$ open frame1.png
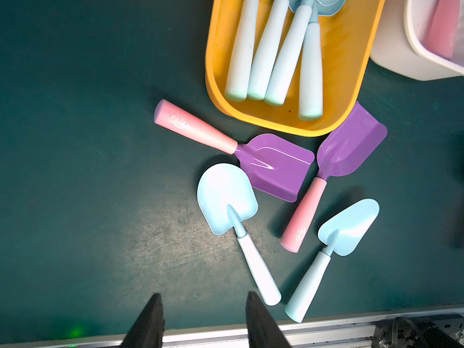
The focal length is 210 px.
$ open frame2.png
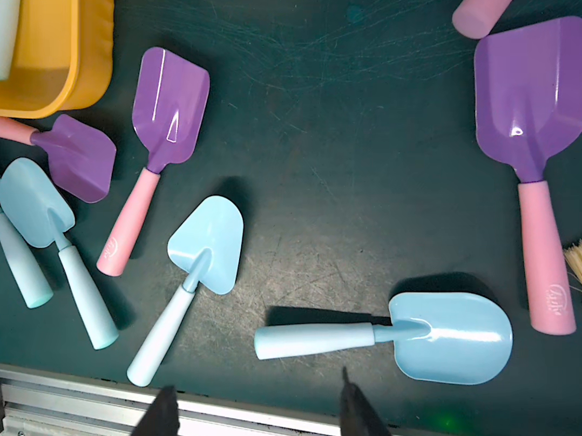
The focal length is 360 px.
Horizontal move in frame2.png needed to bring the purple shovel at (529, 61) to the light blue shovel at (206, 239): left.
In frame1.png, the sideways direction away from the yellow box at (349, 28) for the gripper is left.
